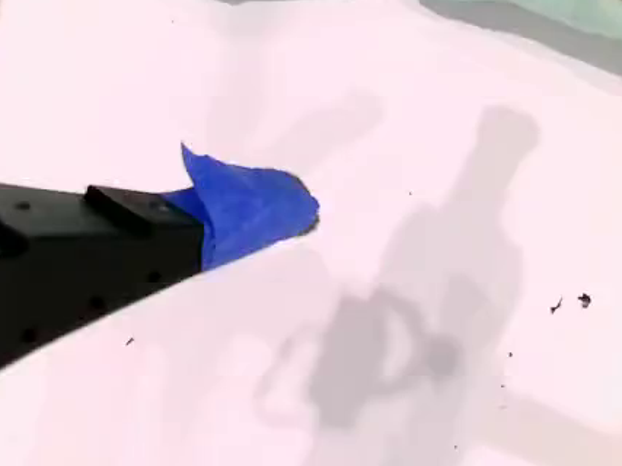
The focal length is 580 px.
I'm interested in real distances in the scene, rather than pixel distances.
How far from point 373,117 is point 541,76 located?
2.15 inches

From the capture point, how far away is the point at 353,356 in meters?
0.194

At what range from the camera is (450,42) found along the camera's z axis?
0.179 m

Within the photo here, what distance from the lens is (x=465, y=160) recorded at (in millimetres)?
176

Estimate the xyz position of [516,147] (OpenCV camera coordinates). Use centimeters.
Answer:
(6.1, -2.5, 16.8)

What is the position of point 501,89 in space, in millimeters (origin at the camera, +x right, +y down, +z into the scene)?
(57, -43, 170)

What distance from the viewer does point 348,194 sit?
0.648ft

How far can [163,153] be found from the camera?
0.244 m

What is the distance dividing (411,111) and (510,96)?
0.104 feet

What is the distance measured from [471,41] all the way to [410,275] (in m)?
0.075

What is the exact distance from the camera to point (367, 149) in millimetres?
194

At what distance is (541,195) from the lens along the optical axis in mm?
164

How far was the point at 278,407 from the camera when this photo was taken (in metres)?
0.209

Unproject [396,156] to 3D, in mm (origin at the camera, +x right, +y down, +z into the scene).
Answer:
(28, -25, 188)

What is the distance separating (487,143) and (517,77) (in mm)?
21

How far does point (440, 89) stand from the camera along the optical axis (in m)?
0.180

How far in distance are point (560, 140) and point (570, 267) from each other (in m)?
0.037

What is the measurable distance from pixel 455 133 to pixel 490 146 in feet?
0.039
